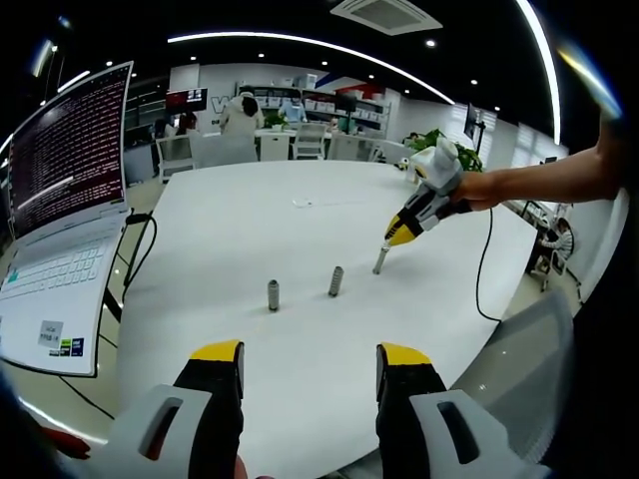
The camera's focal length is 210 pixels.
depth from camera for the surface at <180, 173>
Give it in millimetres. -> I'd say 886mm.
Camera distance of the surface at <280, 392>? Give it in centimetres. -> It's 20.5cm away.
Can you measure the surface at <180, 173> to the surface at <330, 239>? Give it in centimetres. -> They're about 91.6cm apart.
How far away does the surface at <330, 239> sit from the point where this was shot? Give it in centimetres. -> About 49.0cm.
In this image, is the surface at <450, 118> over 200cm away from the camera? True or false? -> true
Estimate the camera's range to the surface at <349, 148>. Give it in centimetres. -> It's about 303.1cm away.
